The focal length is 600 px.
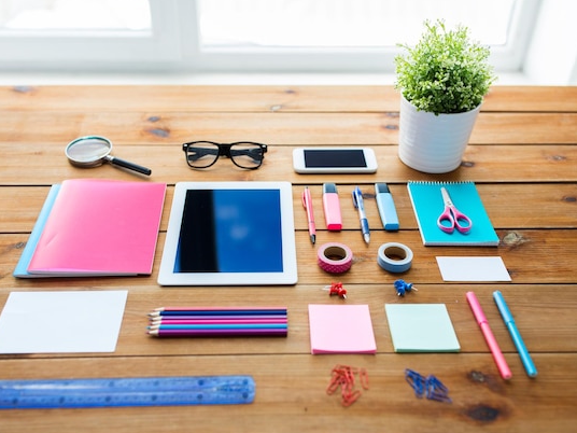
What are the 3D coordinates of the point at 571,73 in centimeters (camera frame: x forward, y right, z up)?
(176, 82, 41)

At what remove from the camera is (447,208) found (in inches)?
45.7

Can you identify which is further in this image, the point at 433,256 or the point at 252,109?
the point at 252,109

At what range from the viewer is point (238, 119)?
4.77 feet

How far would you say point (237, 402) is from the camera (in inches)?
32.5

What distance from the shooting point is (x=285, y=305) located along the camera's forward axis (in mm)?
972

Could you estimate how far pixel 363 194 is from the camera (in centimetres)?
122

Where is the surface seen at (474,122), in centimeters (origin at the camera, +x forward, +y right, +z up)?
(122, 37, 19)

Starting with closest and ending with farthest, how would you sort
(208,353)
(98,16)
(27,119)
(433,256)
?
1. (208,353)
2. (433,256)
3. (27,119)
4. (98,16)

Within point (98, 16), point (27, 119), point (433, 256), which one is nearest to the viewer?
point (433, 256)

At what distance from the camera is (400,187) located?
4.05 ft

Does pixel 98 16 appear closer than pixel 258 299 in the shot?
No

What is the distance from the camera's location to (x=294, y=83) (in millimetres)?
1895

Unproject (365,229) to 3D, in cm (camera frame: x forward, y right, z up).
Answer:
(111, 14, -2)

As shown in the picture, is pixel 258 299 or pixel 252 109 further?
pixel 252 109

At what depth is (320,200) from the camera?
119 centimetres

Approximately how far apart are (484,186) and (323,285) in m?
0.46

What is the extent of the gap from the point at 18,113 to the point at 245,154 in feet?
1.93

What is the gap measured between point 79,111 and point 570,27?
4.53 feet

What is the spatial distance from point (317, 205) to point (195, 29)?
923 millimetres

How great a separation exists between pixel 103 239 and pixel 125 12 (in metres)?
1.04

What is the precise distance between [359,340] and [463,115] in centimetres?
52

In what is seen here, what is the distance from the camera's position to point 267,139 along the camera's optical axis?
1379 millimetres
